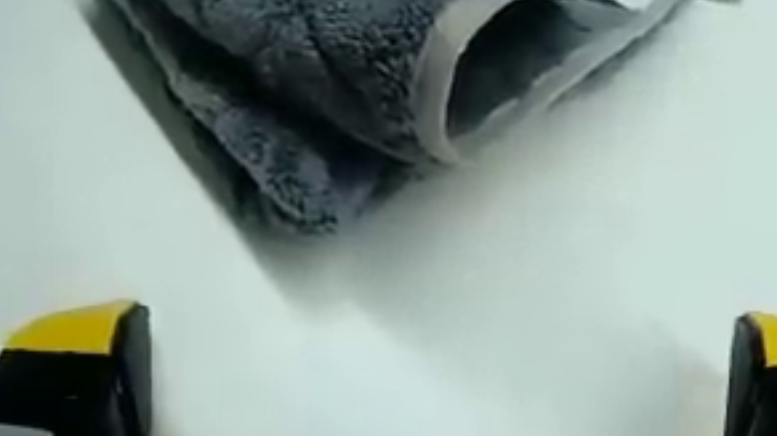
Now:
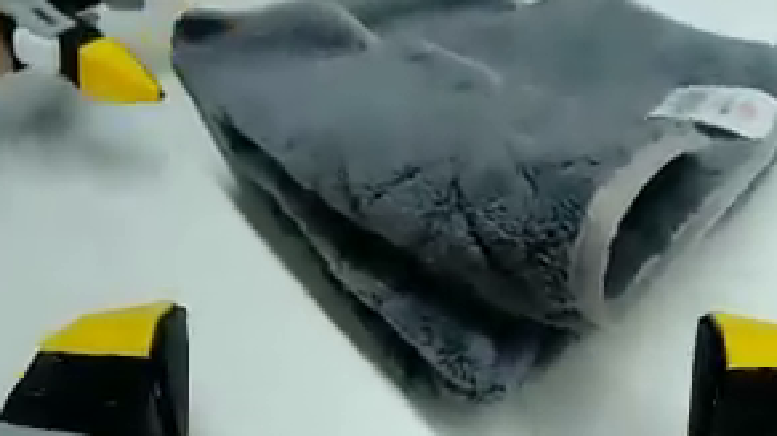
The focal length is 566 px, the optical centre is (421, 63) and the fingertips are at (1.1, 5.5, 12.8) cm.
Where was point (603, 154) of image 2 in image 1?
out of view
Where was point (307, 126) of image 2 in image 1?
out of view
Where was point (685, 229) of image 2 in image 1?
[547, 79]
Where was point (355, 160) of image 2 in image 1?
out of view
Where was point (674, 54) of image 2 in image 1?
out of view
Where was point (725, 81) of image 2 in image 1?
out of view
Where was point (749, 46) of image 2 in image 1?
out of view
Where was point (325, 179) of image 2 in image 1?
out of view
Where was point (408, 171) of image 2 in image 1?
out of view
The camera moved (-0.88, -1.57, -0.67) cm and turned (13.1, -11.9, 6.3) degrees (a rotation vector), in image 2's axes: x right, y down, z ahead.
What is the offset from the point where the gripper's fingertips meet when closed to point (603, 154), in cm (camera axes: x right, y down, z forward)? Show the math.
Same point in image 1: out of view, so can't triangulate
Depth ~ 12.3 cm
Right of the camera ~ 4.1 cm
Down from the camera ~ 2.1 cm
Offset = (right, down, depth) - fingertips = (4.1, 2.1, 12.3) - (1.1, 5.5, 12.8) = (3.0, -3.4, -0.5) cm
Would closing now pinch that exact spot? no
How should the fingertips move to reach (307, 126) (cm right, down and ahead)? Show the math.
Same point in image 1: out of view, so can't triangulate
Depth ~ 19.0 cm
Right of the camera = (x - centre x) * depth / focal length = (307 - 421) * 19.0 / 566 = -3.8 cm
Down from the camera = (y - centre y) * depth / focal length = (126 - 63) * 19.0 / 566 = 2.1 cm
Offset = (right, down, depth) - fingertips = (-3.8, 2.1, 19.0) - (1.1, 5.5, 12.8) = (-4.9, -3.4, 6.2) cm
Would closing now pinch that exact spot? no
